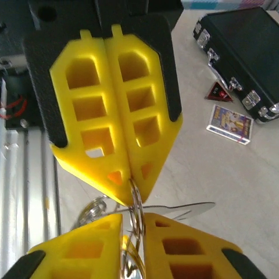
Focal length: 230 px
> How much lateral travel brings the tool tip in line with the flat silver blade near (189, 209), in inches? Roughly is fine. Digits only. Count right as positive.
+4
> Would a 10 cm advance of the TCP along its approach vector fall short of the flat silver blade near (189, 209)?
Yes.
